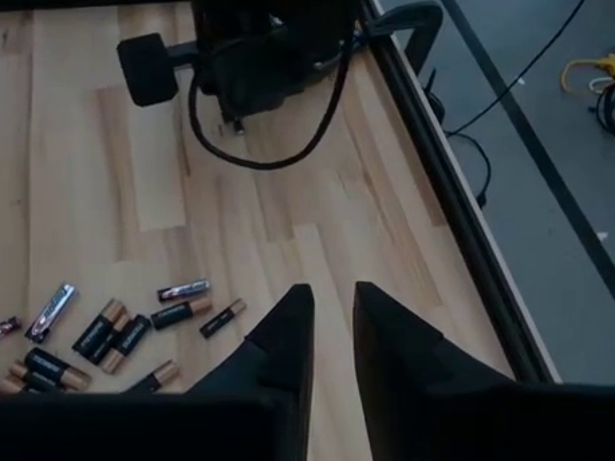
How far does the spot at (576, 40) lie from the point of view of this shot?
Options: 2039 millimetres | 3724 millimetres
2039 millimetres
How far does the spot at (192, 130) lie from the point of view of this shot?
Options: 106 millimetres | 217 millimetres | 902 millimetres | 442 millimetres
442 millimetres
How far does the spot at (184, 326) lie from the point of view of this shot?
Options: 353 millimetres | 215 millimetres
353 millimetres
